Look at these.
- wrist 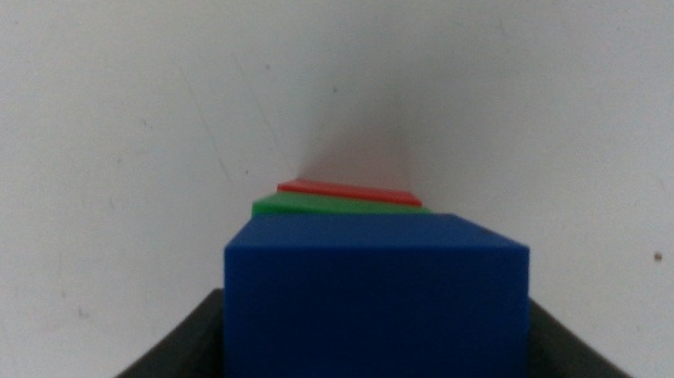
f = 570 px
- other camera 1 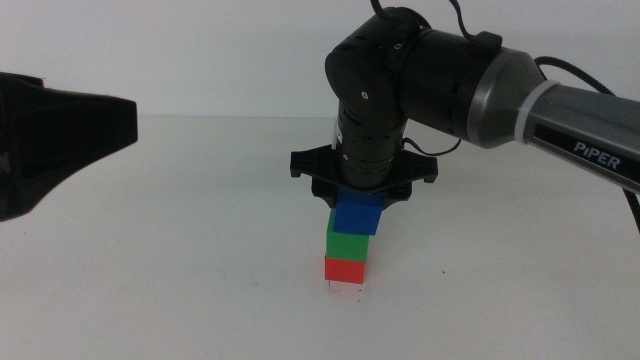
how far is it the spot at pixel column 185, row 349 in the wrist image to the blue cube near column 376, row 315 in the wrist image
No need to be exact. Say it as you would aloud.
Three centimetres
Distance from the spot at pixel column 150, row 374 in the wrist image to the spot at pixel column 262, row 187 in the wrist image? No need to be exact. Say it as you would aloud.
Sixteen centimetres
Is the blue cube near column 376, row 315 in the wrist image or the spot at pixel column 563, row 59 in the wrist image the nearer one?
The blue cube near column 376, row 315 in the wrist image
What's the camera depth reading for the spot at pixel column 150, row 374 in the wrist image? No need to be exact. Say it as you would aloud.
Eight centimetres
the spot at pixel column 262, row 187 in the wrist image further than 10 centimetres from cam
Yes
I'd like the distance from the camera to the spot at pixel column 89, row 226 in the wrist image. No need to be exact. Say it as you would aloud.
Twenty-five centimetres
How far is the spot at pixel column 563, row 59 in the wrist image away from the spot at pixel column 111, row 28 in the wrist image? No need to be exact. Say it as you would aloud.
Nineteen centimetres
